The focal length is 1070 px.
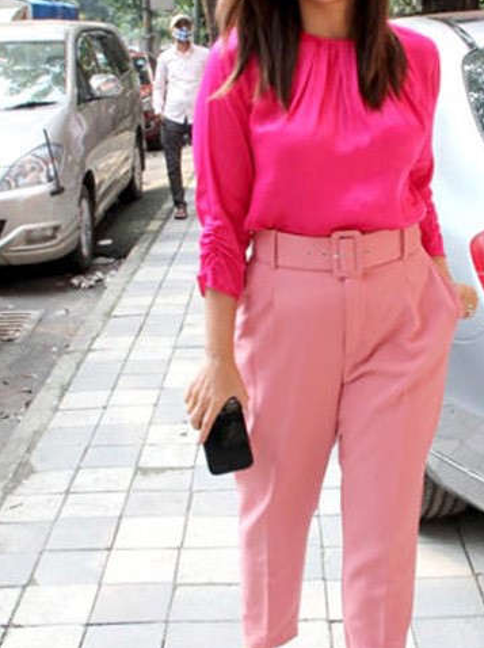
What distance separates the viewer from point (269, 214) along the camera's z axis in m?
2.15

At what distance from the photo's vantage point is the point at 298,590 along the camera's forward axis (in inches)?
101

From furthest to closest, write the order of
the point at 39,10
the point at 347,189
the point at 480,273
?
the point at 39,10 → the point at 480,273 → the point at 347,189

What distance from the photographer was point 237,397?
2250 millimetres

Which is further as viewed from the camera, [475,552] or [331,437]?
[475,552]

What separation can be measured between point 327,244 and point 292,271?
0.09 m

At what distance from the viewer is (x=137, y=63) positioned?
54.5 ft

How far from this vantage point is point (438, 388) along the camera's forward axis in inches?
89.9

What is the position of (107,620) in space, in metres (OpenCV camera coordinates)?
(-0.38, 0.83, 3.05)

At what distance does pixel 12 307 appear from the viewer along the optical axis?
23.9 feet

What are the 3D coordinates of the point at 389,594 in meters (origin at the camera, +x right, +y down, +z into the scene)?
(0.32, 0.58, 2.29)

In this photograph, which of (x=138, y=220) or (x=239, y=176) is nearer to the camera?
(x=239, y=176)

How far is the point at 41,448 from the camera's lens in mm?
4342

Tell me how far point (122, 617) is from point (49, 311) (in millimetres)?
4347

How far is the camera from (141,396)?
4.91m

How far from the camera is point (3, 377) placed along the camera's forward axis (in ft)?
19.3

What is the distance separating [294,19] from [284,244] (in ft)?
1.52

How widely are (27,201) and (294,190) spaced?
5.42 meters

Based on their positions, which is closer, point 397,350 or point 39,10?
point 397,350

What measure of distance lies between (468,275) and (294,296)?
80 cm

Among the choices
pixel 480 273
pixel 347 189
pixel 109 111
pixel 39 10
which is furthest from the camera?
pixel 39 10

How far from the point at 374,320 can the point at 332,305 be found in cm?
10

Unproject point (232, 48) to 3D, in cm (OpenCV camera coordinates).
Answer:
(-2, -56, 215)
